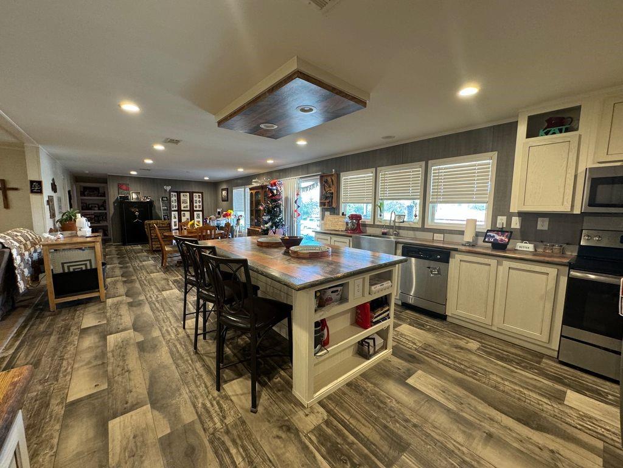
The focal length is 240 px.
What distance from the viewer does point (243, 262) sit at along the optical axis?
1.45 m

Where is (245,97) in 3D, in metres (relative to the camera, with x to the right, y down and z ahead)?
(-0.58, -1.20, 2.13)

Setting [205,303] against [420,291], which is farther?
[420,291]

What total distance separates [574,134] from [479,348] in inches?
84.2

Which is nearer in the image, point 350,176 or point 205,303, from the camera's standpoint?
point 205,303

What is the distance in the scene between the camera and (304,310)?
157 cm

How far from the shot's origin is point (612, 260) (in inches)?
80.3

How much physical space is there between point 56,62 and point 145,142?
237 centimetres

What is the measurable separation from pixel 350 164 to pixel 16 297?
5.24 meters

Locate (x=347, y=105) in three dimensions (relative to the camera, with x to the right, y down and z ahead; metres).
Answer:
(0.31, -1.11, 2.09)

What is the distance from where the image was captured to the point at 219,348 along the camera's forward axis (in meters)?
1.72

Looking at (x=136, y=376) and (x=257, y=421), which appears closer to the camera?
(x=257, y=421)

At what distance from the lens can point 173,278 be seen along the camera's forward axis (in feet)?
14.3

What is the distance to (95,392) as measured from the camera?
174cm

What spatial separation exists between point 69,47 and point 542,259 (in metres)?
3.93

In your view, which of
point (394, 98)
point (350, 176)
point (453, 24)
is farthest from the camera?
point (350, 176)

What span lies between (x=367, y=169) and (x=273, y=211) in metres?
2.23

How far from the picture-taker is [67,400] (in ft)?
5.44

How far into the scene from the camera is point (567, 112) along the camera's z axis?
2379mm

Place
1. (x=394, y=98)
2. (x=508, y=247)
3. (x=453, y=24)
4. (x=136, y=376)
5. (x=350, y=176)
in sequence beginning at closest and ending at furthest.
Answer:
(x=453, y=24), (x=136, y=376), (x=394, y=98), (x=508, y=247), (x=350, y=176)

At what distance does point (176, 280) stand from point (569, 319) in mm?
5072

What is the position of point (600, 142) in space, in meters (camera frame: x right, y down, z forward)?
(2.46, -0.78, 2.07)

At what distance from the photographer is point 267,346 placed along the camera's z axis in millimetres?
2326
